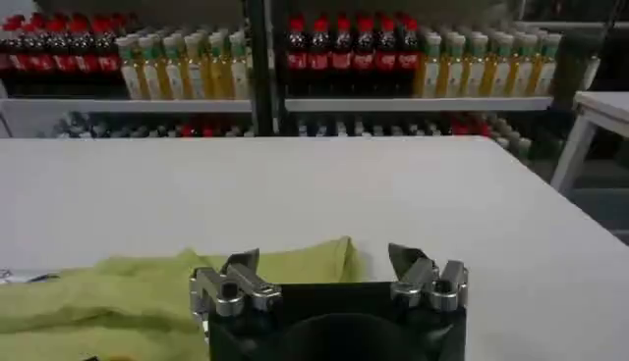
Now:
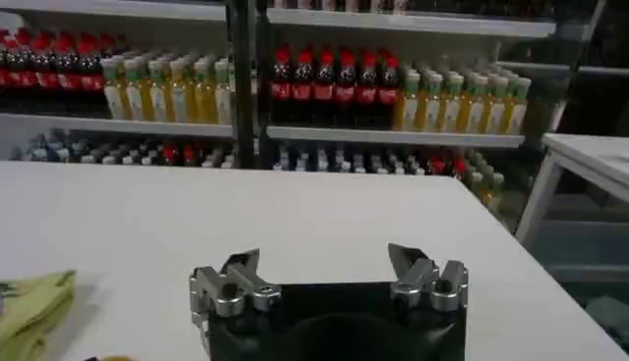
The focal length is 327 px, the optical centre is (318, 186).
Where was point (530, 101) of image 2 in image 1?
[560, 59]
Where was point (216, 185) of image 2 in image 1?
[244, 153]
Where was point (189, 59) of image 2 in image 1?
[203, 34]
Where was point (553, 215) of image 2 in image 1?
[583, 182]
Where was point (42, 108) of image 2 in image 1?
[63, 92]
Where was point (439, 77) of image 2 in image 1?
[462, 39]
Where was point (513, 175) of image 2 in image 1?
[540, 139]
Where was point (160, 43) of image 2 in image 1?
[173, 20]
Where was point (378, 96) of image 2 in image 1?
[398, 62]
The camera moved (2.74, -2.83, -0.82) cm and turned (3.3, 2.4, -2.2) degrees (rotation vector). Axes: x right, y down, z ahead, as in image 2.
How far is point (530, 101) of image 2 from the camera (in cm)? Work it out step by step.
Match in image 1: (560, 59)
Lens distortion: small
With the camera's turn undone = (560, 59) rotated by (-3.3, -2.4, 2.2) degrees = (539, 92)
Disparity in x = 539 - 530 = 9 px, too small to triangulate
Estimated depth ≈ 110.3 cm
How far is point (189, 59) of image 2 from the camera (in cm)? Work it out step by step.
Match in image 1: (203, 34)
Lens distortion: small
With the camera's turn undone = (203, 34) rotated by (-3.3, -2.4, 2.2) degrees = (196, 50)
Disparity in y = 50 - 59 = -9 px, too small to triangulate
Estimated depth ≈ 111.6 cm
